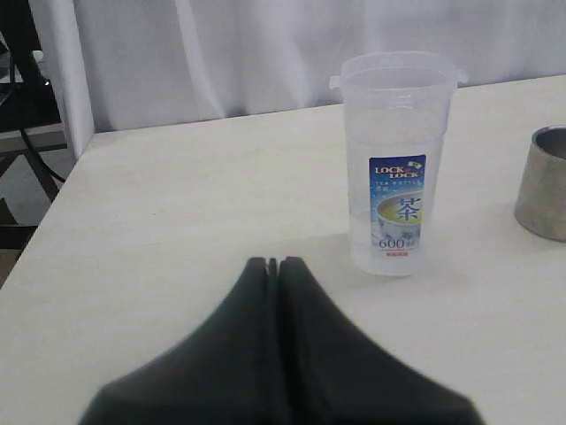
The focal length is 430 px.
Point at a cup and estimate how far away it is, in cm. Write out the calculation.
Position in the image: (544, 186)
Endpoints: (539, 129), (539, 236)
Size in pixels = 236 - 129 = 107 px
True size ≈ 9.4 cm
Depth = focal length · true size / size in pixels = 430 · 9.4 / 107 = 37.8 cm
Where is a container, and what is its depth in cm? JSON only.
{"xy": [398, 159], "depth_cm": 30.0}
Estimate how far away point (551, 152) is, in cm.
39.8
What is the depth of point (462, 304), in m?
0.332
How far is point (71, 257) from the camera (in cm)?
42.7
